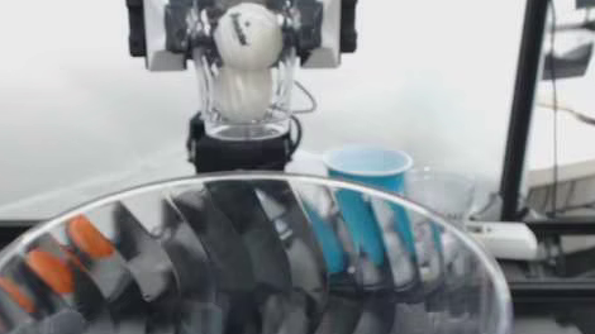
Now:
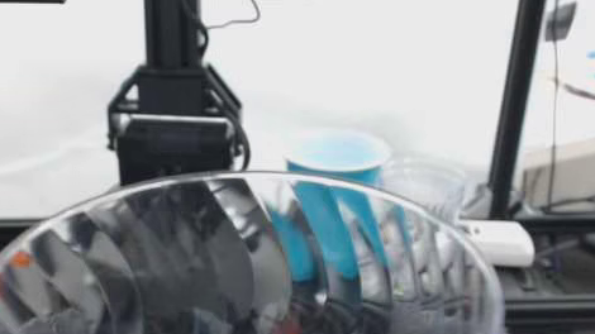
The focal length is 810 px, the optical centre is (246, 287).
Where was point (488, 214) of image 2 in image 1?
[499, 217]
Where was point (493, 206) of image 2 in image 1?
[503, 211]
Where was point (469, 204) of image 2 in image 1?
[483, 209]
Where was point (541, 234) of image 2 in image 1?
[546, 236]
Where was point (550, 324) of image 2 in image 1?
[546, 301]
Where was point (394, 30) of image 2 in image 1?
[418, 64]
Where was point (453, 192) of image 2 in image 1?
[463, 195]
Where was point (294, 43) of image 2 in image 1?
[335, 76]
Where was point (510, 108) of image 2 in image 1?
[516, 127]
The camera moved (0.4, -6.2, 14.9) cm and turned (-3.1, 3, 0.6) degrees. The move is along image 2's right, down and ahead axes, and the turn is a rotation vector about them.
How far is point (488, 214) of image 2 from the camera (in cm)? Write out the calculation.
Match in image 1: (499, 217)
Lens distortion: small
Corrected for the turn = (499, 217) rotated by (3.1, -3, -0.6) degrees = (454, 172)
Parallax in y = 172 - 214 = -42 px
Pixels from centre = 172 - 287 = -115 px
Depth = (focal length × move down - pixels from centre × move ahead) / parallax = (810 × (-6.2) - (-115) × 14.9) / (-42) = (-5022 - (-1713.5)) / (-42) = -3308.5 / (-42) = 78.8 cm
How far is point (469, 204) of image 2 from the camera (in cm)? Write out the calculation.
Match in image 1: (483, 209)
Lens distortion: small
Corrected for the turn = (483, 209) rotated by (3.1, -3, -0.6) degrees = (438, 164)
Parallax in y = 164 - 204 = -40 px
Pixels from centre = 164 - 287 = -123 px
Depth = (focal length × move down - pixels from centre × move ahead) / parallax = (810 × (-6.2) - (-123) × 14.9) / (-40) = (-5022 - (-1832.7)) / (-40) = -3189.3 / (-40) = 79.7 cm
